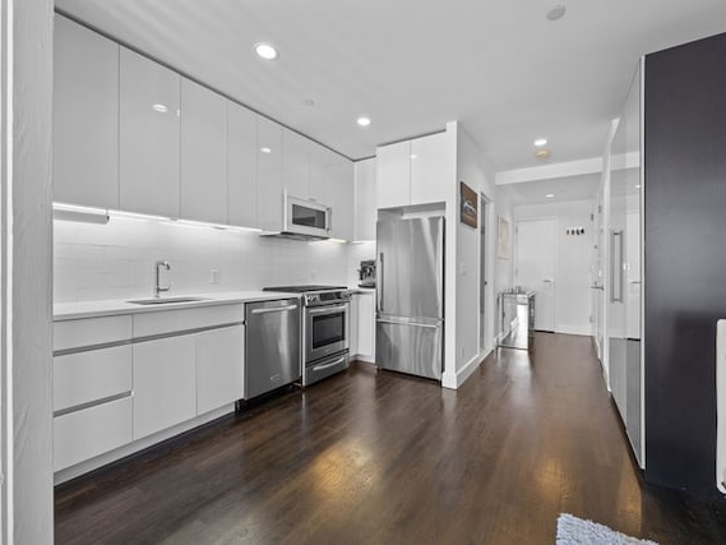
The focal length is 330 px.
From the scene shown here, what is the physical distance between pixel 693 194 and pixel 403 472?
2.19 m

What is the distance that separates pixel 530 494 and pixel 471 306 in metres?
2.31

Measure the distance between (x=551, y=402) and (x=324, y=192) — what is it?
10.2 ft

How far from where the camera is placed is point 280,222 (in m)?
3.31

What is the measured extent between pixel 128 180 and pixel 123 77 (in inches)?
26.2

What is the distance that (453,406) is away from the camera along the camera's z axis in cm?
289

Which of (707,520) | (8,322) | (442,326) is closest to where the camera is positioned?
(8,322)

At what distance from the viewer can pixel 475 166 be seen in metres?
3.93

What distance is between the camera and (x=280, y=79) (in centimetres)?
257

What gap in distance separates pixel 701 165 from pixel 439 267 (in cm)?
202

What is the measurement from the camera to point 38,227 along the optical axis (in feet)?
2.59

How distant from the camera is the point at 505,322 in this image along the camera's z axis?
17.8 feet

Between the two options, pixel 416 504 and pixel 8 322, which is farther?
pixel 416 504

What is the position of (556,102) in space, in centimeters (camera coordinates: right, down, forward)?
(167, -146, 288)

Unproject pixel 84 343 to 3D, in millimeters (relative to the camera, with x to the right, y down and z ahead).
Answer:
(-1520, 390, 1823)

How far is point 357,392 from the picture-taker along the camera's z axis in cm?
319

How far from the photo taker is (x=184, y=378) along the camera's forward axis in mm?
2296

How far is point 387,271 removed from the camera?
3.82m

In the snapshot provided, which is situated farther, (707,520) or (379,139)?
(379,139)

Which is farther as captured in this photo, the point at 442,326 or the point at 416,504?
the point at 442,326

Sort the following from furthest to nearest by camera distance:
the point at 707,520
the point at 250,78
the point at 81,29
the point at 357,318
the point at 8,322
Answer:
1. the point at 357,318
2. the point at 250,78
3. the point at 81,29
4. the point at 707,520
5. the point at 8,322

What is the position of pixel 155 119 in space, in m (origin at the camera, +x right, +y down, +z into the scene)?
(-1.47, -1.08, 2.35)

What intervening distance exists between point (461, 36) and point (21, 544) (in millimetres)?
2831
